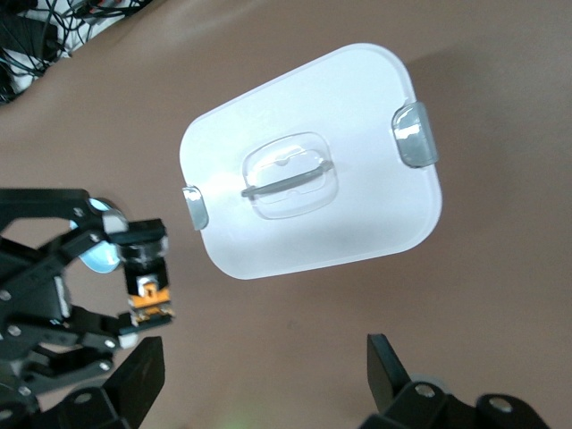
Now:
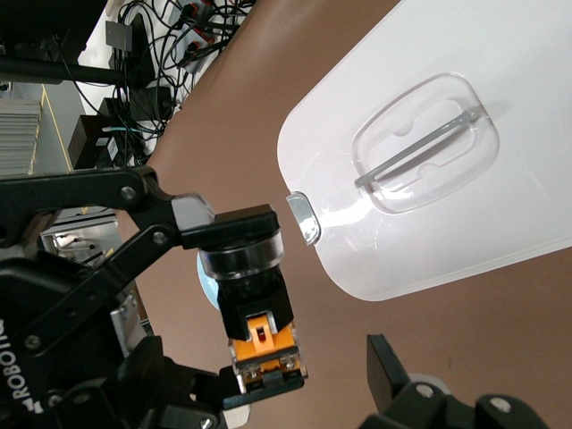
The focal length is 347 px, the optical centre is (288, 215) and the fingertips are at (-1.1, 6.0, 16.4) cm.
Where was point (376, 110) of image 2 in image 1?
[265, 141]
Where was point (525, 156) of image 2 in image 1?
[351, 201]
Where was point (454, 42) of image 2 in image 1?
[323, 113]
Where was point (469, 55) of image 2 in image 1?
[330, 126]
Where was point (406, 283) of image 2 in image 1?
[265, 269]
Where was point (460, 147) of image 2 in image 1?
[315, 184]
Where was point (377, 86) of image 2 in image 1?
[268, 124]
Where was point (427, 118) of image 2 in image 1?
[299, 159]
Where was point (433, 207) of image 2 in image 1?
[292, 220]
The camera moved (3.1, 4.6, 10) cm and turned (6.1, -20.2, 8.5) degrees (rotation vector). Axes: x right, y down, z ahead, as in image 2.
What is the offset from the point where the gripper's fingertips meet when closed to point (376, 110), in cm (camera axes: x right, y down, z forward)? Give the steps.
In image 1: (265, 141)
Lens distortion: small
Without the rotation = (265, 141) rotated by (-6.1, 20.2, -8.5) degrees = (381, 172)
Parallax in y = 172 - 110 = 62 px
Pixels from centre = 172 - 215 = -43 px
Depth = (focal length · move down - pixels from centre · move ahead) / parallax = (347 · 4.6 - (-43) · 10) / 62 = (1596.2 - (-430)) / 62 = 2026.2 / 62 = 32.7 cm
Right of the camera ≈ 8.4 cm
Down from the camera ≈ -10.0 cm
From the fingertips = (right, down, depth) - fingertips = (8.4, -10.0, 32.7) - (-1.1, 6.0, 16.4) = (9.5, -16.0, 16.3) cm
Between the fingers? no
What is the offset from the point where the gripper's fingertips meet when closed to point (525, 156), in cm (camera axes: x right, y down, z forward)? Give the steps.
In image 1: (351, 201)
Lens distortion: small
Without the rotation = (351, 201) rotated by (-6.1, 20.2, -8.5) degrees = (491, 218)
Parallax in y = 218 - 156 = 62 px
Pixels from centre = 218 - 215 = 3 px
Depth = (focal length · move down - pixels from centre · move ahead) / parallax = (347 · 4.6 - 3 · 10) / 62 = (1596.2 - 30) / 62 = 1566.2 / 62 = 25.3 cm
Right of the camera ≈ 17.6 cm
Down from the camera ≈ -4.4 cm
From the fingertips = (right, down, depth) - fingertips = (17.6, -4.4, 25.3) - (-1.1, 6.0, 16.4) = (18.7, -10.4, 8.9) cm
Between the fingers? no
